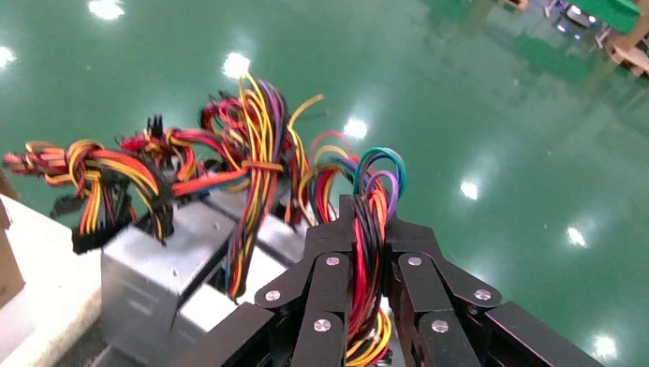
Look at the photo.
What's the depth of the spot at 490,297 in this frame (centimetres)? 9.7 centimetres
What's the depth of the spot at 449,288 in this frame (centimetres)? 10.1 centimetres
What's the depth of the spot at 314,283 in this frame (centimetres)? 10.3 centimetres
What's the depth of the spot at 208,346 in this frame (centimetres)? 8.3 centimetres
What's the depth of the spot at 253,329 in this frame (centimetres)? 8.8 centimetres
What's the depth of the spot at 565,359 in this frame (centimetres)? 7.7 centimetres
